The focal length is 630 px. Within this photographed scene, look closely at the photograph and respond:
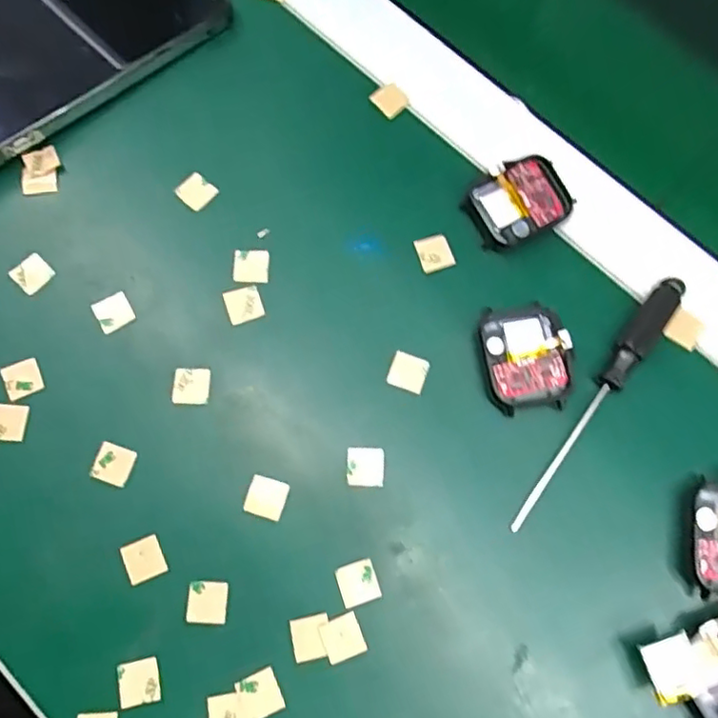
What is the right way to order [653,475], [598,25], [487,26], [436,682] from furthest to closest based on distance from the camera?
[598,25]
[487,26]
[653,475]
[436,682]

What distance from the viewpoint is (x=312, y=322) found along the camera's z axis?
0.283 m

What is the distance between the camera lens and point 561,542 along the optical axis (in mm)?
262

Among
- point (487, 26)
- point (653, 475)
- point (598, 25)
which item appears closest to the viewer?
point (653, 475)

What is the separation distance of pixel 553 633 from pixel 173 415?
0.182 meters

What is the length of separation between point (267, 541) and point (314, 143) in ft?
0.630

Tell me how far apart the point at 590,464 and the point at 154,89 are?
0.274 metres

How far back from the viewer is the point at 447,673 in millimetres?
248

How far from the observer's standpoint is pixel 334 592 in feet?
0.835

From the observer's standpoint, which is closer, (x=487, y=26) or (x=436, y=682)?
(x=436, y=682)

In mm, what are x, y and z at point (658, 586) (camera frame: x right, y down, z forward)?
(124, 94, 260)

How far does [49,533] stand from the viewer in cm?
26.1

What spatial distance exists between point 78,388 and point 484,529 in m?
0.185

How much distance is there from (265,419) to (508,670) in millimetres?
142

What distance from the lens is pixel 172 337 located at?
282mm

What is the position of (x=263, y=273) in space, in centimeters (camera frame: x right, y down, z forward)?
(-4.4, -4.0, 29.1)

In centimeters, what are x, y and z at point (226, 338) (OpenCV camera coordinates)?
(-6.0, -0.9, 28.3)

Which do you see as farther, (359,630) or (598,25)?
(598,25)

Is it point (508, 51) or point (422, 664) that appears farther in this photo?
point (508, 51)

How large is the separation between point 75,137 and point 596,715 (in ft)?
1.135

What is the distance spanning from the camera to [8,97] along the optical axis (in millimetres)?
317

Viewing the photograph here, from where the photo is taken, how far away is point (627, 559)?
0.263m

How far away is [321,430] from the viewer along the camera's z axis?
0.893 feet
